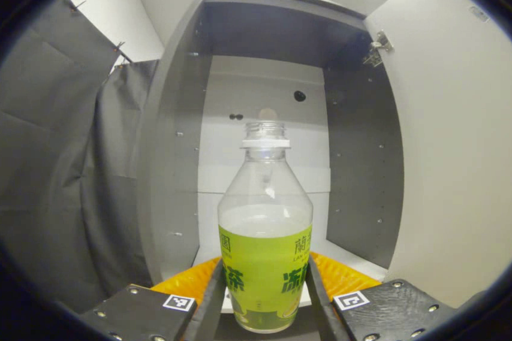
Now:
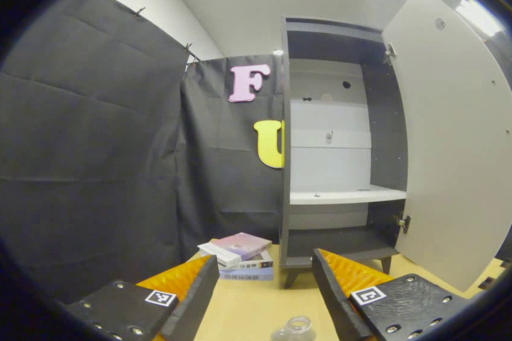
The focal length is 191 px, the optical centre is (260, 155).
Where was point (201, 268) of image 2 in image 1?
on the gripper
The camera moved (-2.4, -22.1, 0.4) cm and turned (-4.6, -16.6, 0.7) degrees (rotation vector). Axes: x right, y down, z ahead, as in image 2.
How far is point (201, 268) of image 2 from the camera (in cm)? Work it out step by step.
Match in image 1: it moves with the camera, so can't triangulate
Estimated depth ≈ 12.0 cm
